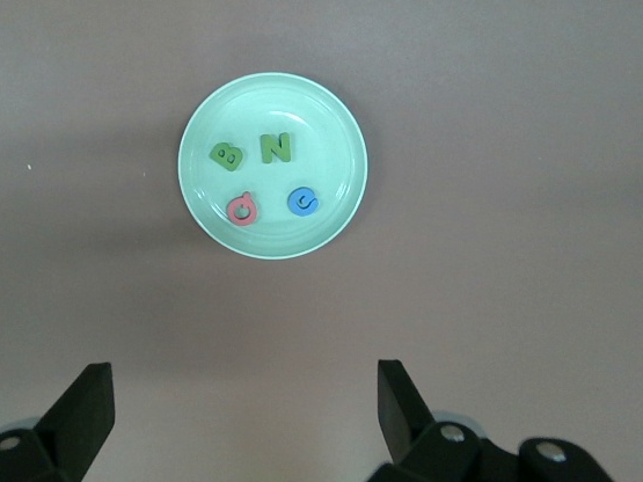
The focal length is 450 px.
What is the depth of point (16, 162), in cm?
49.9
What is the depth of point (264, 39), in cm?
45.9
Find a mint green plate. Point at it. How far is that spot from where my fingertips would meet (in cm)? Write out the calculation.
Where the fingertips would meet: at (245, 369), depth ≈ 16.4 cm
Mint green plate: at (280, 119), depth ≈ 47.6 cm
Ahead = object depth - fingertip depth = 47.6 - 16.4 = 31.2 cm
Right of the fingertips ≈ 1.7 cm
Down from the fingertips ≈ -15.1 cm
Total distance = sqrt(ahead^2 + right^2 + down^2) = sqrt(31.2^2 + 1.7^2 + (-15.1)^2) = 34.7 cm
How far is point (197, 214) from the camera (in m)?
0.486
